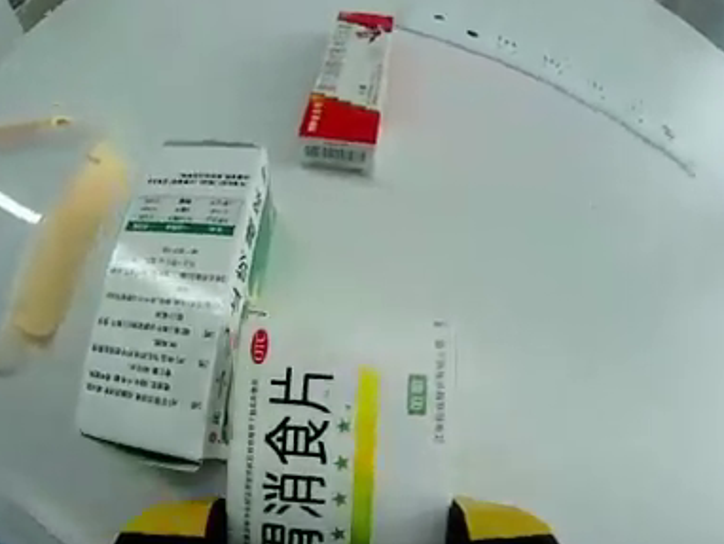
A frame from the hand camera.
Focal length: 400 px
range to the surface at 385,347 = 10.3 cm.
range to the surface at 491,78 = 26.4 cm.
range to the surface at 169,55 = 25.4 cm.
range to the surface at 467,270 = 19.4 cm.
range to the surface at 410,508 = 9.2 cm.
range to the surface at 630,101 = 28.9 cm.
